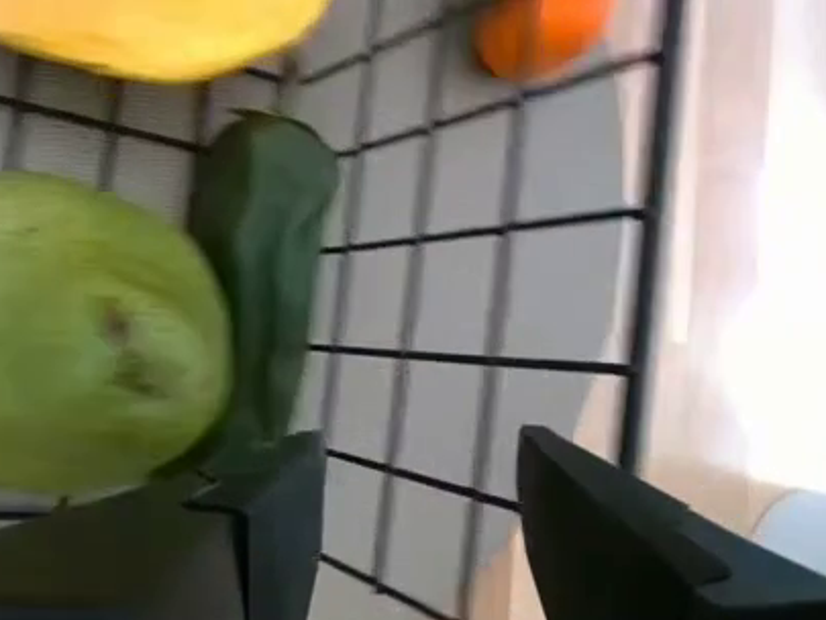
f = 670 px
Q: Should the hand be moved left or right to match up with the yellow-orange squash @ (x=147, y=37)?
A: I'd say left.
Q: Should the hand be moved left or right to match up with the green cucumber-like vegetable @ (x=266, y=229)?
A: I'd say left.
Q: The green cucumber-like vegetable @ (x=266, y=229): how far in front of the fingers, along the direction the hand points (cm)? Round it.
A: The green cucumber-like vegetable @ (x=266, y=229) is 8 centimetres ahead.
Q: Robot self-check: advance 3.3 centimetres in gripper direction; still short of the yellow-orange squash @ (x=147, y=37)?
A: yes
